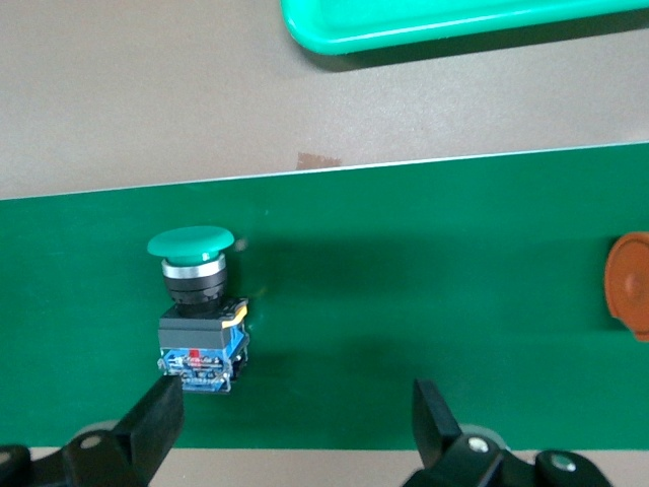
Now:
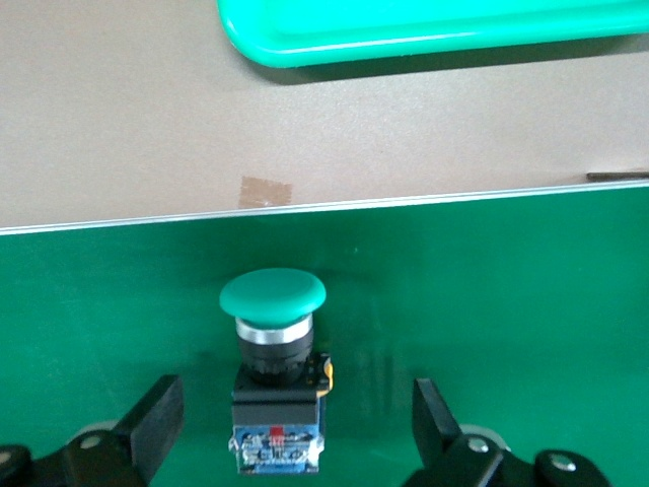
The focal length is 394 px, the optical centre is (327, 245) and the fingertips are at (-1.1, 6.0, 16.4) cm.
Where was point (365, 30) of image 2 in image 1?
[407, 20]
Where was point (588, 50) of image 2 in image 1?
[624, 24]
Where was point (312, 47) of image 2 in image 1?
[360, 35]
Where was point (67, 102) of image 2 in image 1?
[158, 94]
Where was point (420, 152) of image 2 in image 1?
[457, 128]
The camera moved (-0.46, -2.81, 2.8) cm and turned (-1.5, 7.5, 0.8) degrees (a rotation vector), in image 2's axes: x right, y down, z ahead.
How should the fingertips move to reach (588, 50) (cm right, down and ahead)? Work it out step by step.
In image 1: (624, 24)
Lens distortion: small
With the camera's turn undone = (624, 24) rotated by (1.5, -7.5, -0.8) degrees = (551, 26)
Shift in x = 551 - 588 = -37 px
Pixels from centre = 551 - 327 = 224 px
Depth = (focal length · move right - pixels from centre · move ahead) / shift = (394 · (-0.46) - 224 · 2.8) / (-37) = (-181.24 - 627.2) / (-37) = -808.44 / (-37) = 21.8 cm
Right of the camera ≈ 14.7 cm
Down from the camera ≈ -10.9 cm
Offset = (right, down, depth) - fingertips = (14.7, -10.9, 21.8) - (-1.1, 6.0, 16.4) = (15.8, -16.9, 5.4) cm
Between the fingers? no
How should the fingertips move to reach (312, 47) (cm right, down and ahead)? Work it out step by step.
In image 1: (360, 35)
Lens distortion: small
With the camera's turn undone = (360, 35) rotated by (1.5, -7.5, -0.8) degrees = (305, 22)
Shift in y = 22 - 47 = -25 px
Pixels from centre = 22 - 245 = -223 px
Depth = (focal length · move down - pixels from centre · move ahead) / shift = (394 · (-2.81) - (-223) · 2.8) / (-25) = (-1107.14 - (-624.4)) / (-25) = -482.74 / (-25) = 19.3 cm
Right of the camera = (x - centre x) · depth / focal length = (312 - 327) · 19.3 / 394 = -0.7 cm
Down from the camera = (y - centre y) · depth / focal length = (47 - 245) · 19.3 / 394 = -9.7 cm
Offset = (right, down, depth) - fingertips = (-0.7, -9.7, 19.3) - (-1.1, 6.0, 16.4) = (0.4, -15.7, 2.9) cm
Between the fingers? no
